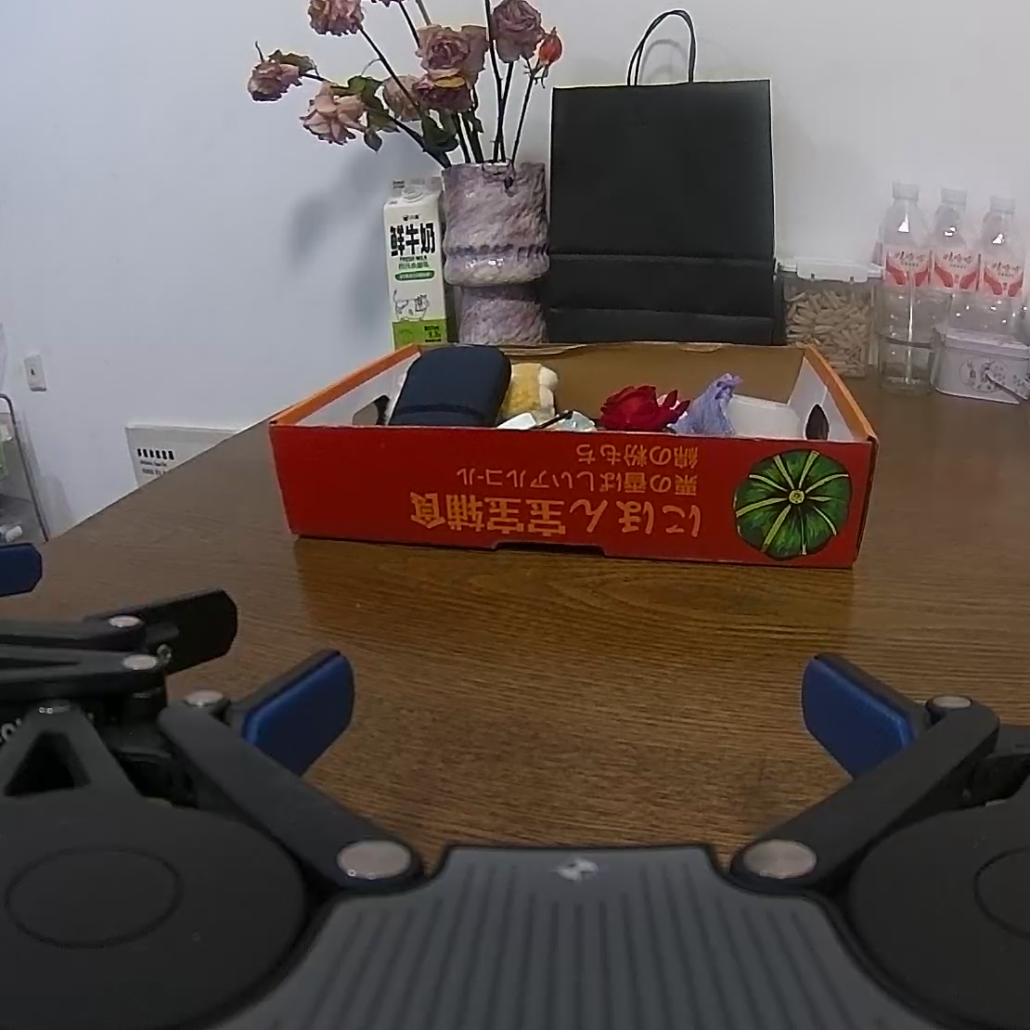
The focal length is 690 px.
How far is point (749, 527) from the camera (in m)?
0.340
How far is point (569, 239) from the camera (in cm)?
74.9
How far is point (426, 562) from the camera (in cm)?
36.6
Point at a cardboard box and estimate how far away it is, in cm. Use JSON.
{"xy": [669, 495], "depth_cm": 34.0}
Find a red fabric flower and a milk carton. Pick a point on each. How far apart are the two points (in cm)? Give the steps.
Red fabric flower: pixel (637, 407), depth ≈ 40.3 cm
Milk carton: pixel (411, 215), depth ≈ 80.1 cm
Difference in the image plane ≈ 38.8 cm
Depth difference = 80.1 − 40.3 = 39.8 cm
Straight-line distance = √(difference in the image plane² + depth difference²) = √(38.8² + 39.8²) = 55.6 cm
